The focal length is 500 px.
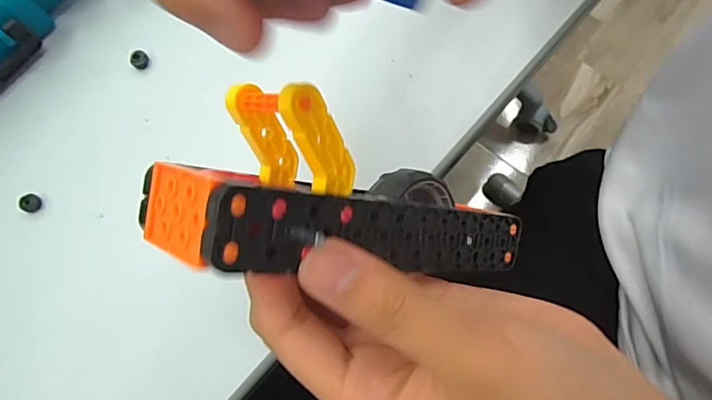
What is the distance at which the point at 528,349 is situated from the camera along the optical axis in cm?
15.0

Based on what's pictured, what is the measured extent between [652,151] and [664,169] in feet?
0.050

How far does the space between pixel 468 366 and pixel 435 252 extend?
0.181 ft

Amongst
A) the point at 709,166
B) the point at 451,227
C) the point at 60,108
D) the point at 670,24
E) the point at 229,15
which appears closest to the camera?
the point at 229,15

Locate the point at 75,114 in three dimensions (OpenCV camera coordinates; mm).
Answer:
(-171, -52, 308)

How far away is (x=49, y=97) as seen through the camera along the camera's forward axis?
1.005 ft

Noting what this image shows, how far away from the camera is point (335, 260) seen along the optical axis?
0.145m

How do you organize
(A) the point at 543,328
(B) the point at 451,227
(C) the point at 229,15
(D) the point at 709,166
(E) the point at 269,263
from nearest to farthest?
(C) the point at 229,15 < (E) the point at 269,263 < (A) the point at 543,328 < (B) the point at 451,227 < (D) the point at 709,166

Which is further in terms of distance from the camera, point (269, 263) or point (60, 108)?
point (60, 108)

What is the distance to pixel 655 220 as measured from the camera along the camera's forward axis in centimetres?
31.1

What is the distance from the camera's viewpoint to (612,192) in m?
0.352

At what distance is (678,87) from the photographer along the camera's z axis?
29.4 cm

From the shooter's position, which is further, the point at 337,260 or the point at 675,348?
the point at 675,348

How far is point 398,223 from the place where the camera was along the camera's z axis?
0.573 ft

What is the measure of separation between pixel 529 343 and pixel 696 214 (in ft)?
0.613

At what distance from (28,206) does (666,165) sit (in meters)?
0.374

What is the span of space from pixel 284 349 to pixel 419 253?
5.9cm

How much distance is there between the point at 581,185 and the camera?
0.437 meters

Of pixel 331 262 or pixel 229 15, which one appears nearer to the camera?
pixel 229 15

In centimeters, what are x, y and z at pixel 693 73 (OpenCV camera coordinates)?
(18.9, -7.1, 28.2)

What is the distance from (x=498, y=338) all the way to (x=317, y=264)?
57 mm

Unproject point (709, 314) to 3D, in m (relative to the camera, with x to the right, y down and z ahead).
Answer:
(0.184, 0.060, 0.263)

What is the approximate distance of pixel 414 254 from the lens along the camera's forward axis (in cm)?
18.4
